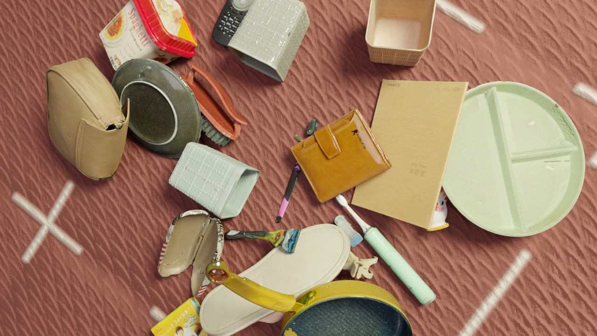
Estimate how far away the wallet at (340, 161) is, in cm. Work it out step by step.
Edge pixels: (305, 176), (375, 138)
Real span across the line of sight ~ 12.5 cm
Span in the image = sqrt((375 - 305)**2 + (176 - 138)**2) = 80 px
Focal length ~ 430 px
Depth = focal length * real span / span in the image = 430 * 12.5 / 80 = 67.2 cm
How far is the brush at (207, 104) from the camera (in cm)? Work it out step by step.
Edge pixels: (188, 73), (236, 140)
Real span across the line of sight ~ 14.0 cm
Span in the image = sqrt((236 - 188)**2 + (140 - 73)**2) = 82 px
Depth = focal length * real span / span in the image = 430 * 14.0 / 82 = 73.4 cm
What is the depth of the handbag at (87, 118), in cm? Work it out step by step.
Edge pixels: (87, 58), (87, 177)
Real span across the line of sight ~ 19.7 cm
Span in the image = 177 - 58 = 119 px
Depth = focal length * real span / span in the image = 430 * 19.7 / 119 = 71.2 cm
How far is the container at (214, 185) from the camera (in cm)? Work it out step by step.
Edge pixels: (177, 161), (248, 198)
Real span across the line of sight ~ 13.2 cm
Span in the image = sqrt((248 - 177)**2 + (198 - 161)**2) = 80 px
Depth = focal length * real span / span in the image = 430 * 13.2 / 80 = 71.0 cm
